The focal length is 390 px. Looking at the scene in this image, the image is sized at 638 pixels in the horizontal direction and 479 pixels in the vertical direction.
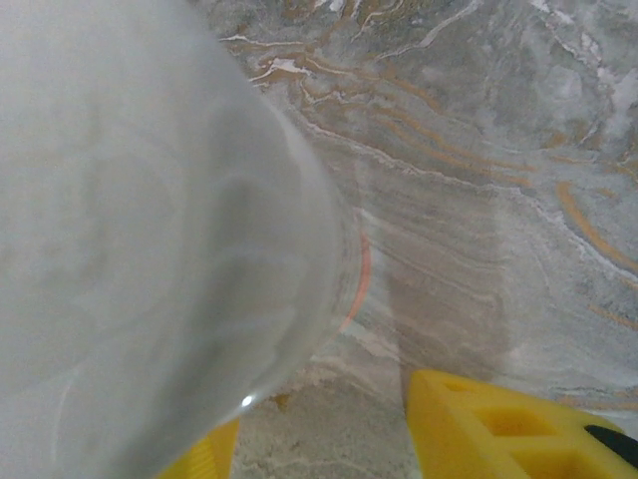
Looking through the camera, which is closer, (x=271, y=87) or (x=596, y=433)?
(x=596, y=433)

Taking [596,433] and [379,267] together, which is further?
[379,267]

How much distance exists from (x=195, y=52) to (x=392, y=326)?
10.1 centimetres

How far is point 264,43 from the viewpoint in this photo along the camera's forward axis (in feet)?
0.366

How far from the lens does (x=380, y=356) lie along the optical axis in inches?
3.80

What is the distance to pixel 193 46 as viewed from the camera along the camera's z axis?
0.122 meters

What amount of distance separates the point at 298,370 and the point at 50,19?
14.0cm

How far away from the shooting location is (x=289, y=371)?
101 millimetres

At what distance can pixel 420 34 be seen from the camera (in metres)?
0.103

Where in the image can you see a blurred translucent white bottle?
(150, 230)

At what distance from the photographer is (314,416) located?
0.322 feet

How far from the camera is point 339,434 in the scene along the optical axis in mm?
97

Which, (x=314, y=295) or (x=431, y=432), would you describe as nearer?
(x=431, y=432)

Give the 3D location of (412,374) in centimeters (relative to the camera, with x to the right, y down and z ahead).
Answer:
(2.2, 3.2, 9.3)

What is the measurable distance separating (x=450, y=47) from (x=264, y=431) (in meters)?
0.111

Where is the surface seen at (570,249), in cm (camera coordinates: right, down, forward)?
(5.9, 0.2, 9.1)

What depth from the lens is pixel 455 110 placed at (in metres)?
0.099

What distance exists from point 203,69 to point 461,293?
0.326 ft
